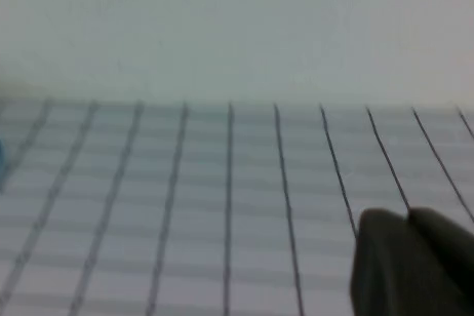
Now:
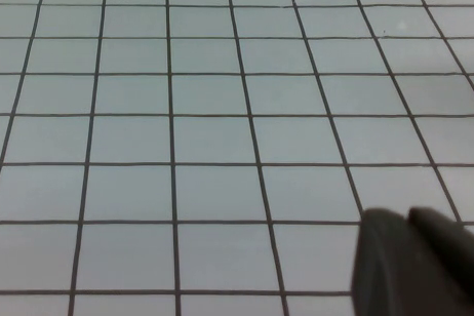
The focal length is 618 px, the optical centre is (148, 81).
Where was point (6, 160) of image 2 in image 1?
out of view
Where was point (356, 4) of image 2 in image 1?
hidden
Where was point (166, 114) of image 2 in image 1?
out of view
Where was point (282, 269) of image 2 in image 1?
out of view
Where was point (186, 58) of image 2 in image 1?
[245, 267]
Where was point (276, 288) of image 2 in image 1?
out of view
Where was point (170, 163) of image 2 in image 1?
out of view
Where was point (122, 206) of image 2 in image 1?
out of view
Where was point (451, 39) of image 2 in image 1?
out of view
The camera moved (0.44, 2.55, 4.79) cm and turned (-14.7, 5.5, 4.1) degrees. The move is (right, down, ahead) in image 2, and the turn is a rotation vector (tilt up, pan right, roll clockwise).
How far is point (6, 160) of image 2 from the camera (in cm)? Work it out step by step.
Match in image 1: out of view, so can't triangulate
Depth ≈ 33.3 cm
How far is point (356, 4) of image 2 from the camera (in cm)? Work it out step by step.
Match in image 1: hidden, so can't triangulate
Depth ≈ 44.9 cm
